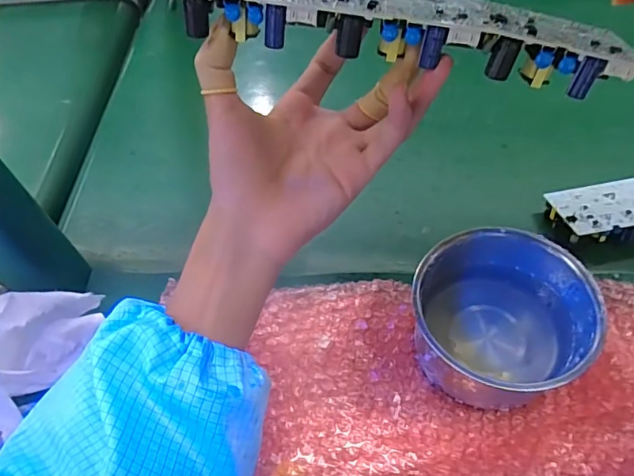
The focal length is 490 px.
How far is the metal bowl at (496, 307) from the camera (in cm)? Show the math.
Opposite edges: (414, 317), (605, 317)
Actual span ≈ 14.1 cm
Apparent span = 605 - 414 = 191 px
Distance = focal length · actual span / apparent span = 490 · 14.1 / 191 = 36.2 cm
